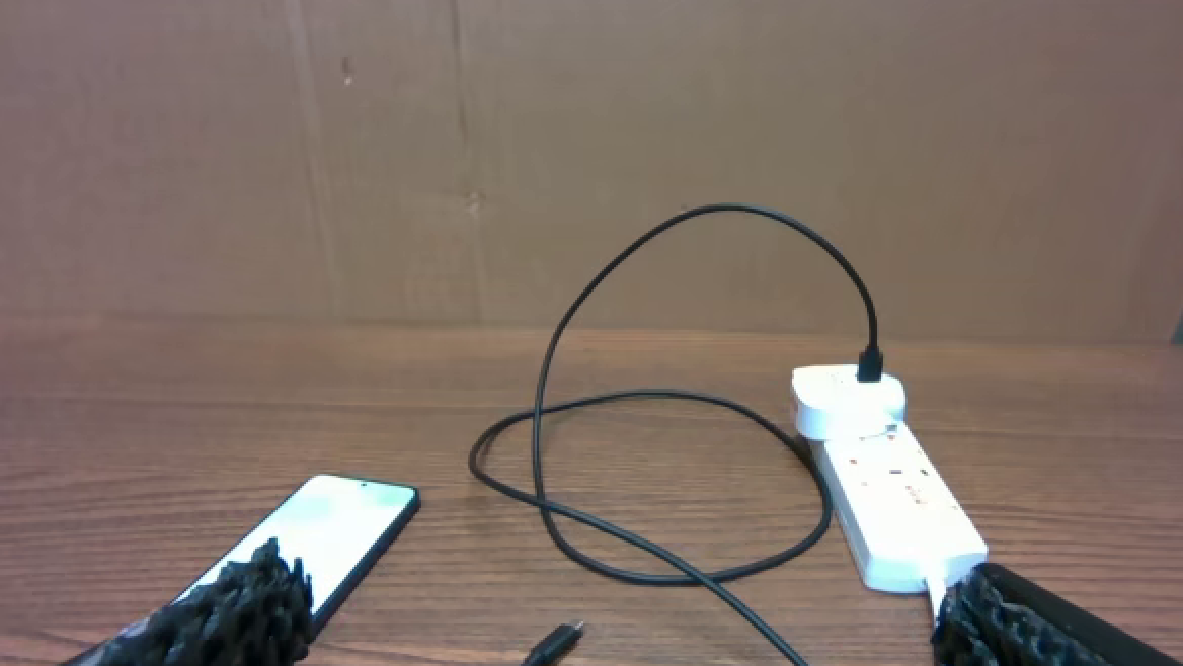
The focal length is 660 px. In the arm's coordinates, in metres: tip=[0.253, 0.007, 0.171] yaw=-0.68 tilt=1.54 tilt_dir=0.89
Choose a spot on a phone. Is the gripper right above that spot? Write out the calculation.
Phone: pixel (339, 519)
Where the gripper would land: below the image
Gap right in the image ≈ -0.172 m
Gap up in the image ≈ 0.221 m
Image right, in the arm's axes = (cos(yaw), sin(yaw)) = (cos(-0.68), sin(-0.68)) = (0.778, -0.629)
Image up, in the arm's axes = (-sin(yaw), cos(yaw)) = (0.629, 0.778)
Move = gap right * image right + gap up * image up = -0.172 * (0.778, -0.629) + 0.221 * (0.629, 0.778) = (0.005, 0.280) m
New position = tip + move = (0.253, 0.007) + (0.005, 0.280) = (0.258, 0.287) m
Distance to move = sqrt(0.005^2 + 0.280^2) = 0.280 m
Lined up (within 0.02 m)? 0.280 >= 0.02, so no
